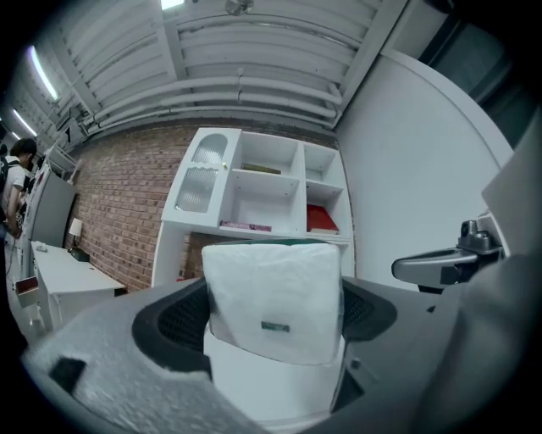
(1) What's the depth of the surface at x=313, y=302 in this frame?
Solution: roughly 6 centimetres
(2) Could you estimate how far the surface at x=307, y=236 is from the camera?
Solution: roughly 60 centimetres
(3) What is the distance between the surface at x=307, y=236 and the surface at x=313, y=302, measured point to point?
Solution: roughly 56 centimetres
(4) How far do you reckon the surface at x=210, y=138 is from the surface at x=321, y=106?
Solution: roughly 125 centimetres
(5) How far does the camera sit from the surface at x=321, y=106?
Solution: roughly 110 centimetres
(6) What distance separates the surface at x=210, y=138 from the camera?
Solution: roughly 69 centimetres
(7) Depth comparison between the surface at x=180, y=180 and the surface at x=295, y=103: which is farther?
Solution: the surface at x=295, y=103
